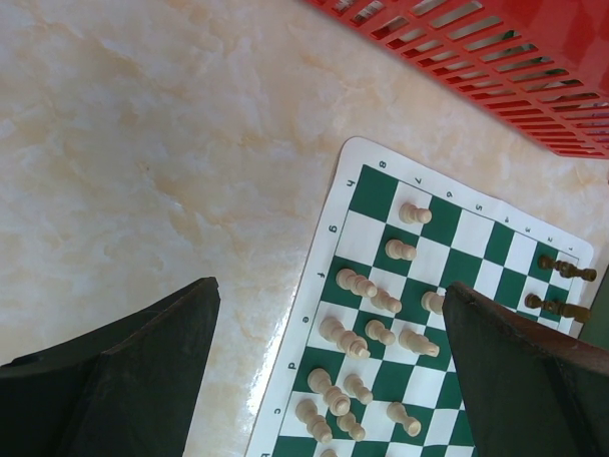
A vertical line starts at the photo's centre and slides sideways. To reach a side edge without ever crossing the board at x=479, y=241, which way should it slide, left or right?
left
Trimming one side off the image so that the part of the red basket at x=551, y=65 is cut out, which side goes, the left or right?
right
